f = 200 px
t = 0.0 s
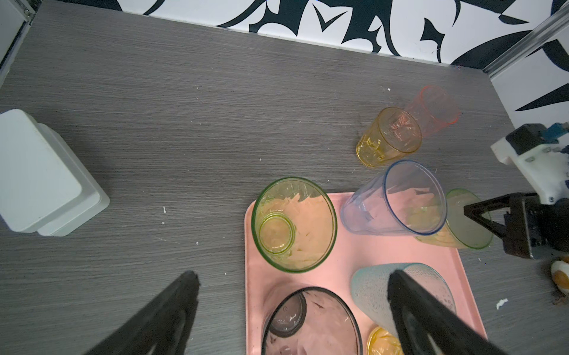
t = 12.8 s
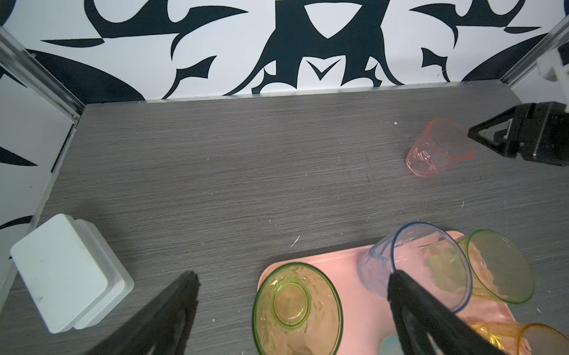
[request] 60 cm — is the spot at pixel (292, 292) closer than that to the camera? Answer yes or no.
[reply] yes
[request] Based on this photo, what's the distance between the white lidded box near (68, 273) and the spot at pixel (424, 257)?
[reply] 46.4 cm
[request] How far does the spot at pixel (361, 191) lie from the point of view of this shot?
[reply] 39.7 cm
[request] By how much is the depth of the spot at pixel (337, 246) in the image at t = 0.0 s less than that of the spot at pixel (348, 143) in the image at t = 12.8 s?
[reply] 11.7 cm
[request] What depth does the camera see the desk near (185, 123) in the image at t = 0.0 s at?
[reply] 34.6 cm
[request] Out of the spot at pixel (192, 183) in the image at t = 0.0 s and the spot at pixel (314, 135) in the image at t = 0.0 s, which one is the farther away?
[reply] the spot at pixel (314, 135) in the image at t = 0.0 s
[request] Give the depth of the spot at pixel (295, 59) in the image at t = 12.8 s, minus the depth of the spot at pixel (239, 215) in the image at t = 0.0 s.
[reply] 15.7 cm
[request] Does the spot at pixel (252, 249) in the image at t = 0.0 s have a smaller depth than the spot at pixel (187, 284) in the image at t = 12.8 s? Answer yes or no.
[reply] no
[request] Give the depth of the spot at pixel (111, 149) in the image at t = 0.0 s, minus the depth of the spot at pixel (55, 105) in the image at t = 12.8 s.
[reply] -13.2 cm
